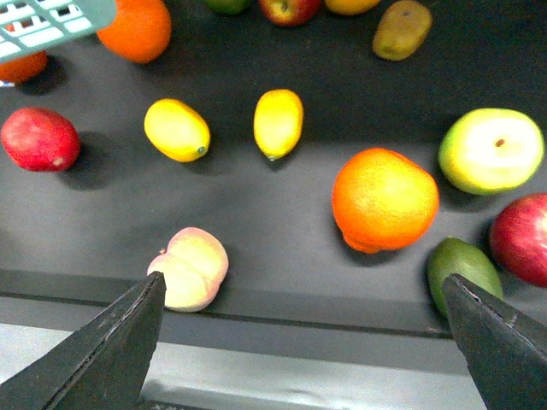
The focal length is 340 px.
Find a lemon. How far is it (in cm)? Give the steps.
Location: (177, 131)
Edge pixels: (148, 109), (206, 152)
Apparent size = √((206 - 148)² + (152 - 109)²) = 72 px
True size ≈ 7.9 cm
Distance = focal length · true size / apparent size = 340 · 7.9 / 72 = 37.3 cm
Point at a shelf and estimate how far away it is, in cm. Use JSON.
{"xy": [256, 222], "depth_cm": 38.2}
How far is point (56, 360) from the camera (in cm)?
6.5
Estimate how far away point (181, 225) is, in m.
0.396
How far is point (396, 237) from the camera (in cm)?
29.4
